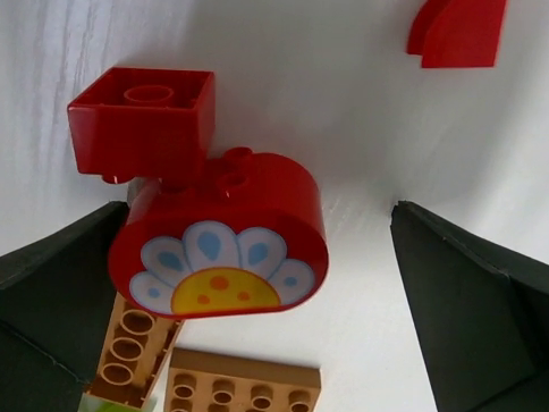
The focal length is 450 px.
The lateral move that lines the hand up with the red lego seen at 456,26 is 5.0 cm to the right.
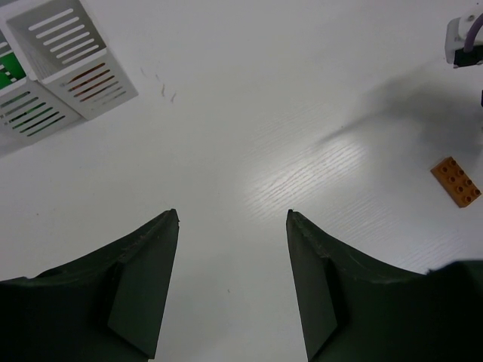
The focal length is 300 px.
The lateral move that lines the hand up with the orange-brown lego is 28.1 cm to the right.
